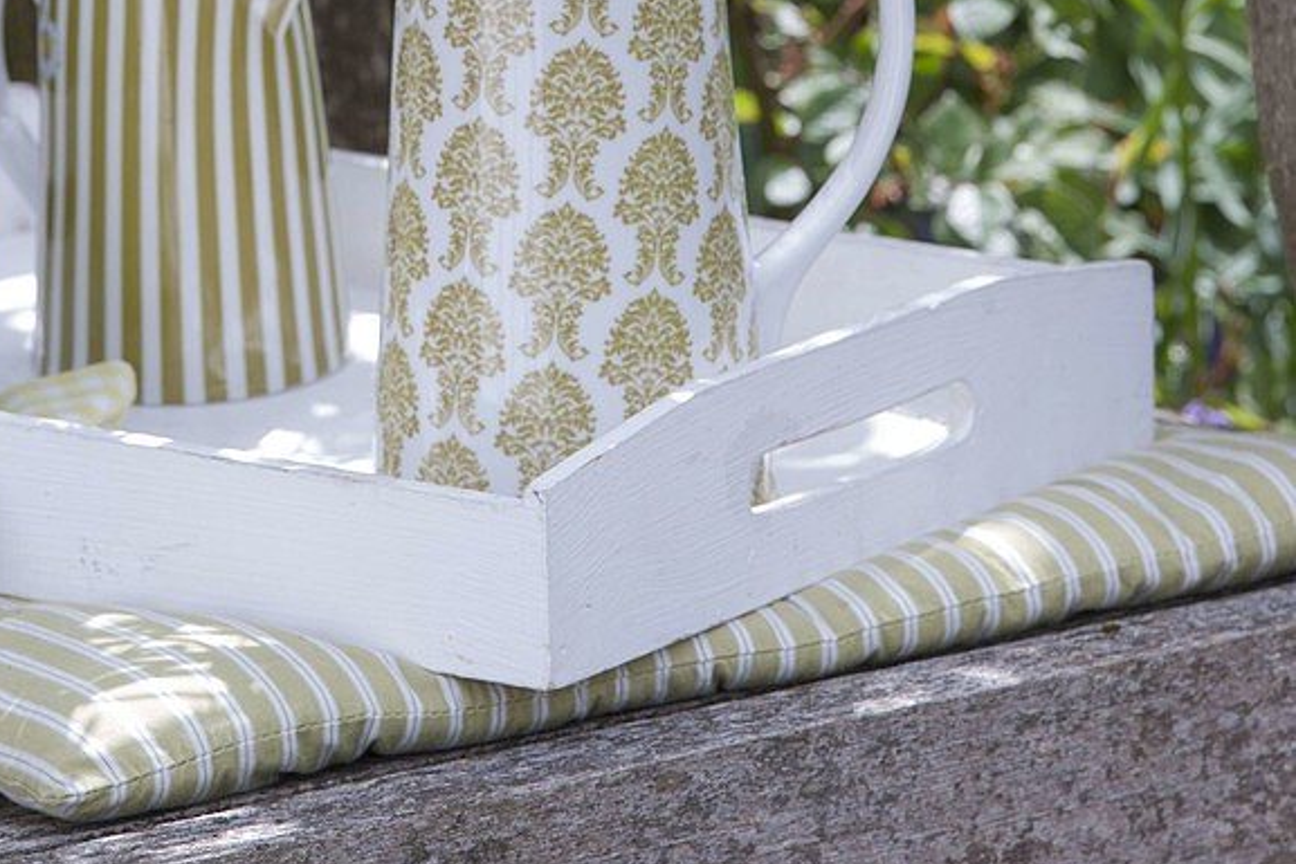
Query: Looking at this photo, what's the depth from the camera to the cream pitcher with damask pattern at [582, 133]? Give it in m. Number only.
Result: 1.40
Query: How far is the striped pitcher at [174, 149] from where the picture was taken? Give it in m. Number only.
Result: 1.56
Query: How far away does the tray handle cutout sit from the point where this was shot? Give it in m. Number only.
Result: 1.53
